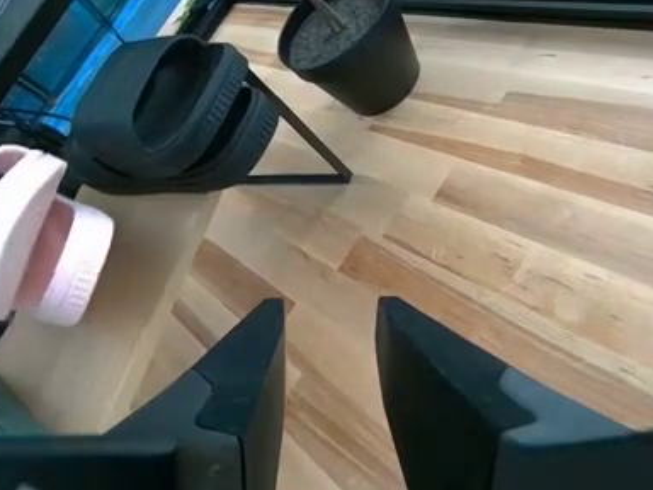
(1) How far from the camera would you say the shelf at (298,179) is, in metres?
Solution: 0.564 m
(2) How far does point (488,427) lie from the point of view of this shot, in metres?
Solution: 0.063 m
(3) Give the 3D distance separating point (0,74) and the shelf at (298,179). Use metres.
Solution: 0.772 m
